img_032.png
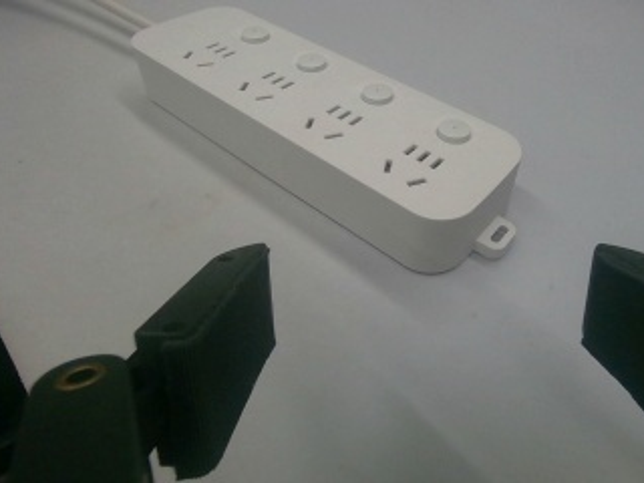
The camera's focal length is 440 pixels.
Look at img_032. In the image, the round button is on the right.
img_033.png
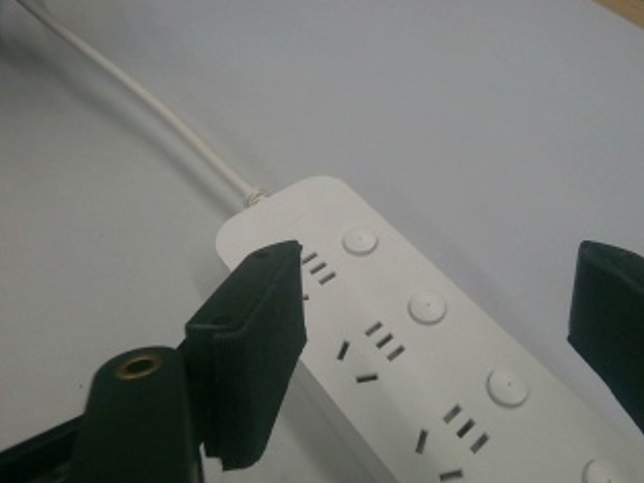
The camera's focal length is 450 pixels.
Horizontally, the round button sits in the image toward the right.
